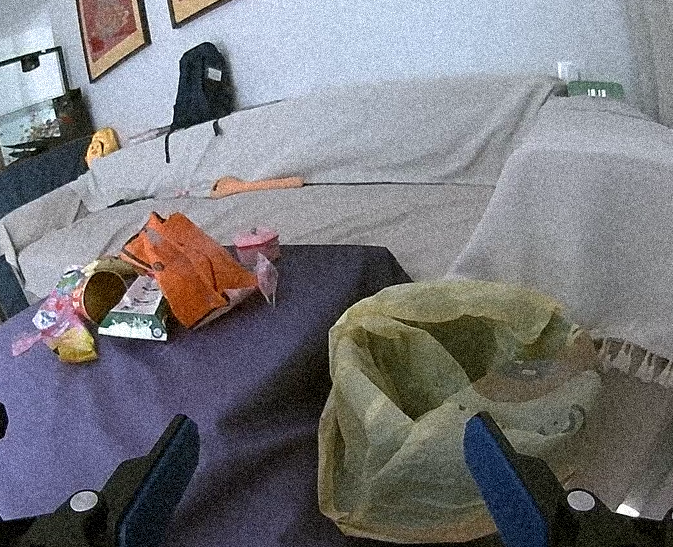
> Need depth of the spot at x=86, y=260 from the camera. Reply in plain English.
The depth is 109.3 cm.
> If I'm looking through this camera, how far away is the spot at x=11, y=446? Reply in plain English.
The spot at x=11, y=446 sits about 24.7 cm away.
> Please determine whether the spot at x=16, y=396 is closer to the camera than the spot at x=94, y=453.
No
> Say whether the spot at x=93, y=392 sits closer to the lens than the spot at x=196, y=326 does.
Yes
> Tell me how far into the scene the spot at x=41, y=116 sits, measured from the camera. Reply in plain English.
Around 196.6 cm.
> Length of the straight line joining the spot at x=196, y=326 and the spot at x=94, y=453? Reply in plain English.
They're about 17.6 cm apart.
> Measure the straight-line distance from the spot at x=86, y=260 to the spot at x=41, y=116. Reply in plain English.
The distance is about 177.2 cm.
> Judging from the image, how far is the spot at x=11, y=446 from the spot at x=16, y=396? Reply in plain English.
It comes to 9.7 cm.
